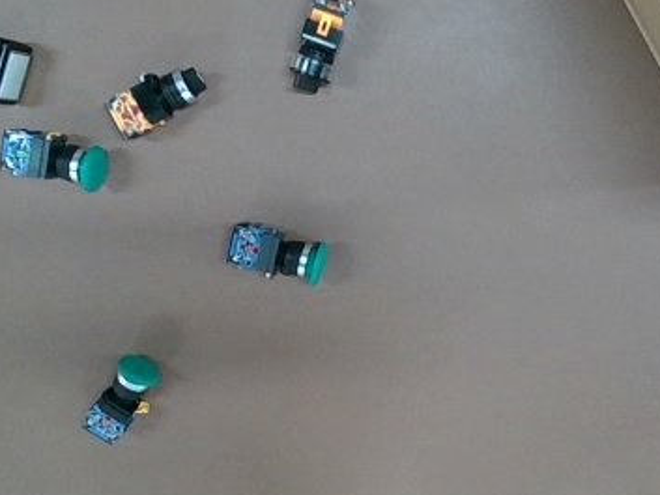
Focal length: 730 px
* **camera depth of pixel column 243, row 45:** 59.6 cm.
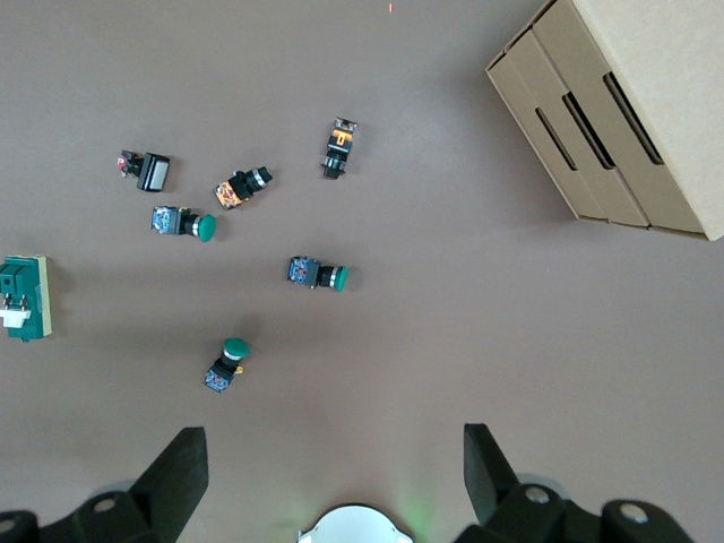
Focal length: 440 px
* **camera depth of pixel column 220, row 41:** 57.6 cm.
